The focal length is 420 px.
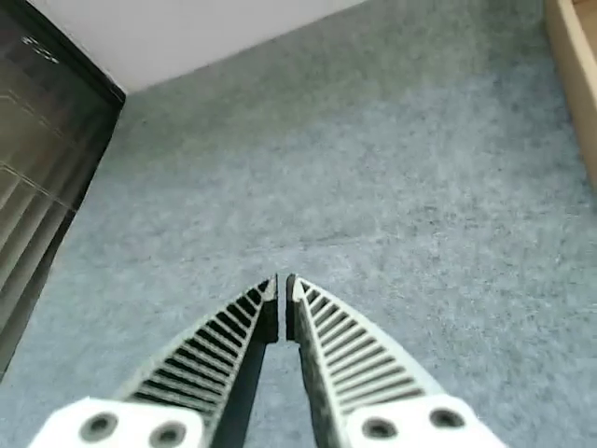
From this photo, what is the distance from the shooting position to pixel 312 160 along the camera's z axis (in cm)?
34.4

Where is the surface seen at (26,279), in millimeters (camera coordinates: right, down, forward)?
(-293, 60, 454)

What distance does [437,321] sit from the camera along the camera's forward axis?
23.8cm

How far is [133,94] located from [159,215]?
242 mm

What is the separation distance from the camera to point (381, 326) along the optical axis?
25.2 cm

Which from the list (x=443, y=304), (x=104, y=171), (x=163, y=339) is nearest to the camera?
(x=443, y=304)

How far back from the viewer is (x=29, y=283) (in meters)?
0.46

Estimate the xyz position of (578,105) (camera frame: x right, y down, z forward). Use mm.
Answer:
(155, -66, 233)

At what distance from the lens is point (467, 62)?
0.32 metres

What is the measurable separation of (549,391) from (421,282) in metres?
0.08

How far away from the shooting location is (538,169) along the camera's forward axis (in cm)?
25.2

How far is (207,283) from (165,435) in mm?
269

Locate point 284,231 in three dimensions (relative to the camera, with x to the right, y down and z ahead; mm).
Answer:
(-11, 6, 323)

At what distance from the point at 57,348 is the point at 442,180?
360 millimetres

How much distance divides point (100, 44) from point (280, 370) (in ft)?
1.55

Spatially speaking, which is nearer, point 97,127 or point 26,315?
point 26,315

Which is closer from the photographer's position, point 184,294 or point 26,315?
point 184,294

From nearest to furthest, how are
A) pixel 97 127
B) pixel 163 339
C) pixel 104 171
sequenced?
pixel 163 339 < pixel 104 171 < pixel 97 127

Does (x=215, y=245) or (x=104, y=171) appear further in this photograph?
(x=104, y=171)

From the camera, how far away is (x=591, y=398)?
190 millimetres

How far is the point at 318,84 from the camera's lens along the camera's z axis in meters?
0.39

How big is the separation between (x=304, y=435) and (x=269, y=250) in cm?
13.0

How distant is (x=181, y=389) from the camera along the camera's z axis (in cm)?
8.3
